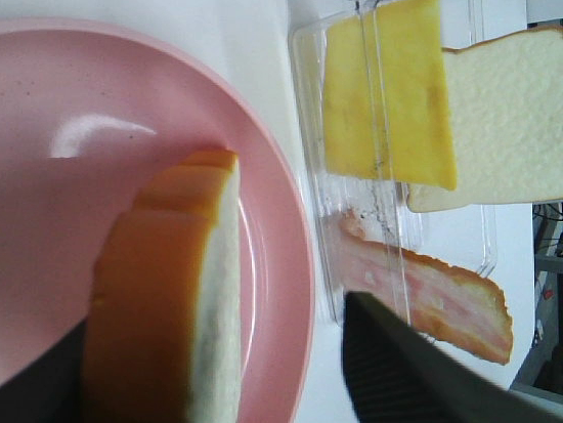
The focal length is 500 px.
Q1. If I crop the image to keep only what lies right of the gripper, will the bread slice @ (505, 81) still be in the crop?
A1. Yes.

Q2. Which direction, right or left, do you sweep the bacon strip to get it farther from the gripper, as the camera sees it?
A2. Right.

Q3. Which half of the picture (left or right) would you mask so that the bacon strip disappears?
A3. Right.

